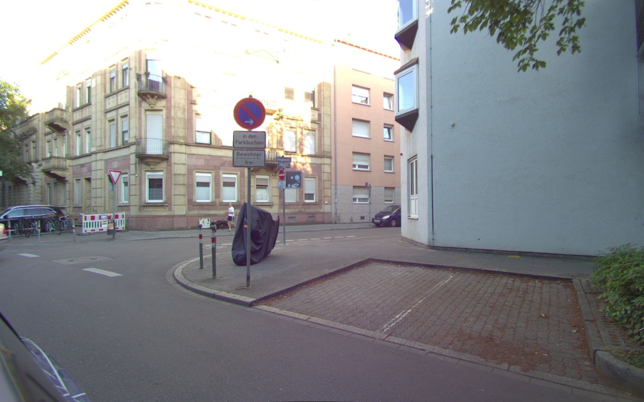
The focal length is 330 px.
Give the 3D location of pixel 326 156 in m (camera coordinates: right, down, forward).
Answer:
(0.73, -3.26, 25.81)

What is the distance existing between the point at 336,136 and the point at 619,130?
65.5ft

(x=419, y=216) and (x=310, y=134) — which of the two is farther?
(x=310, y=134)

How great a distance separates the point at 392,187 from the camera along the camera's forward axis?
29.6 metres

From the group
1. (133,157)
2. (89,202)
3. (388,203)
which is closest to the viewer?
(133,157)

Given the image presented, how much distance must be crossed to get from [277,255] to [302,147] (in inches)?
626

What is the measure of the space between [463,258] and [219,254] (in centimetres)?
721

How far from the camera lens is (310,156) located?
2516cm

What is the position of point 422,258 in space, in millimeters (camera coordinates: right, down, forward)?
(2655, 1438, 8450)

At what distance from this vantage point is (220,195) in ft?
70.5

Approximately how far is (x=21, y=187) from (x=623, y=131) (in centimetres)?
4367

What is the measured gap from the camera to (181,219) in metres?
20.0

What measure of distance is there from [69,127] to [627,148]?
105 ft

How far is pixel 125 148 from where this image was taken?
20.8 metres

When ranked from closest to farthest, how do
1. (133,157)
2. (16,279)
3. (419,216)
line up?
(16,279), (419,216), (133,157)

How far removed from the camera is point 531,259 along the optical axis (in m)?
8.20

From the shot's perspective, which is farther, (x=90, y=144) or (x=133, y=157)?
(x=90, y=144)

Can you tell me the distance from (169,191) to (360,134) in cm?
1559

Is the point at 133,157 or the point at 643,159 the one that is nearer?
the point at 643,159

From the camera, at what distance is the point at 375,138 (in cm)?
2868

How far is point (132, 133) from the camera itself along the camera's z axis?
20044 millimetres

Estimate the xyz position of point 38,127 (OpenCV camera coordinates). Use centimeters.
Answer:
(-2479, -630, 2978)

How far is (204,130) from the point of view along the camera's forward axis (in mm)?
21157
